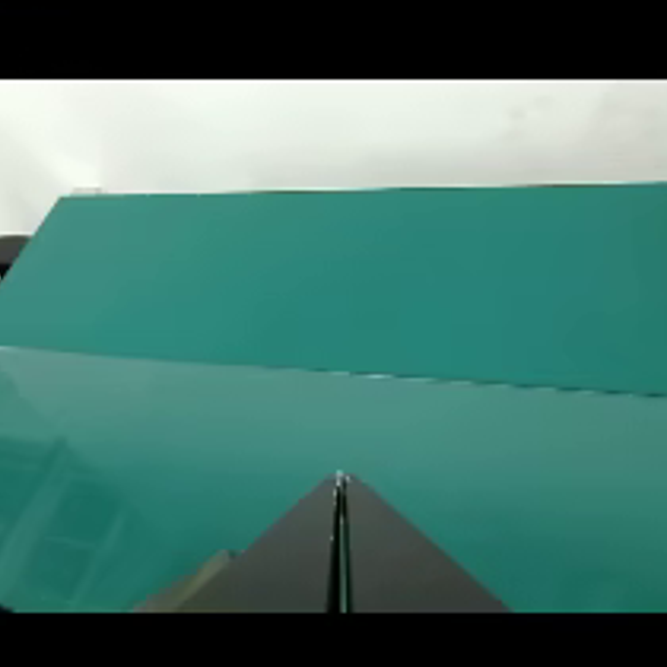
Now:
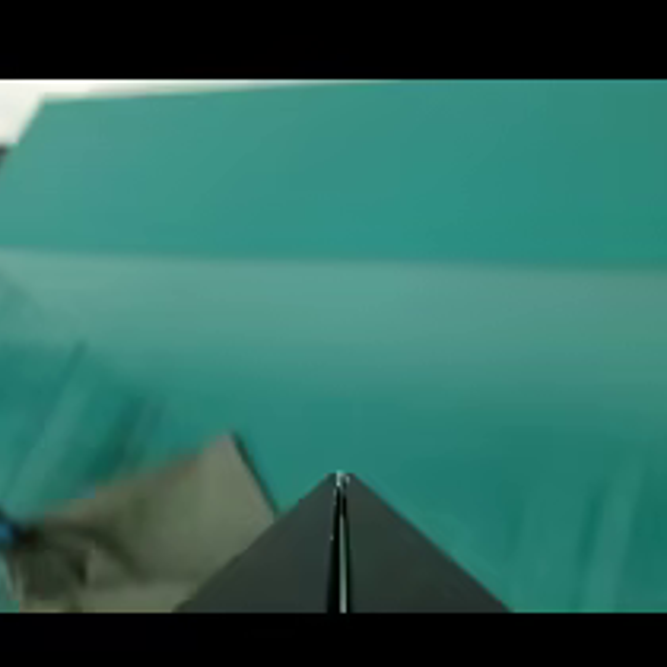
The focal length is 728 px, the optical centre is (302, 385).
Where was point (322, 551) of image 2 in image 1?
on the gripper
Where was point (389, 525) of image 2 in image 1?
on the gripper
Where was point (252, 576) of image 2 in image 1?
on the gripper
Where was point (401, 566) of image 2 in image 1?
on the gripper
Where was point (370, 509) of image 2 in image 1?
on the gripper
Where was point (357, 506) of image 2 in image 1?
on the gripper
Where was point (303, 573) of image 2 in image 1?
on the gripper
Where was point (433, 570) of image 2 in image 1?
on the gripper
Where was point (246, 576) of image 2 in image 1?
on the gripper
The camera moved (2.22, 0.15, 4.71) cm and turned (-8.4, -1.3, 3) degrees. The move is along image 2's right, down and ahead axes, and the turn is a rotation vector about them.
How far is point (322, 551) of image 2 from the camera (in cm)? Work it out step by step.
Same point in image 1: it moves with the camera, so can't triangulate
Depth by eye ≈ 12.5 cm
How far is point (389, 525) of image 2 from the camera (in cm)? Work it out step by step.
Same point in image 1: it moves with the camera, so can't triangulate
Depth by eye ≈ 13.9 cm
